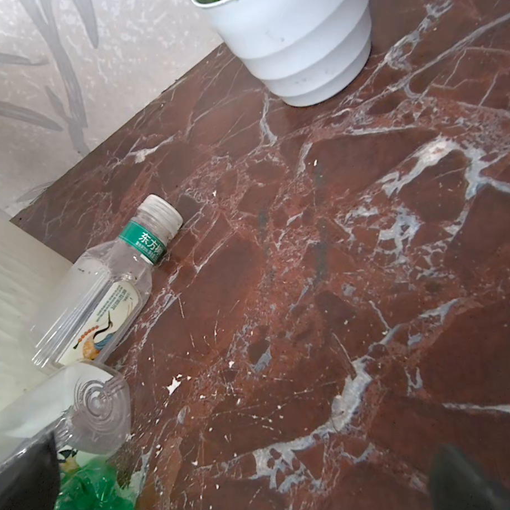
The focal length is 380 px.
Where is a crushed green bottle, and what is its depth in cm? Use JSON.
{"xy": [94, 503], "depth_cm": 23.5}
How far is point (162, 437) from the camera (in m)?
0.265
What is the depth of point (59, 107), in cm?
54.9
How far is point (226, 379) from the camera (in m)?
0.257
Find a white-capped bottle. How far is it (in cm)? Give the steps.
Pixel: (83, 322)
Edges: (74, 262), (138, 311)
Span in the image = sqrt((138 - 74)^2 + (311 - 262)^2) = 81 px
Actual span: about 6.6 cm
Distance from the camera = focal length * actual span / span in the image = 380 * 6.6 / 81 = 31.0 cm
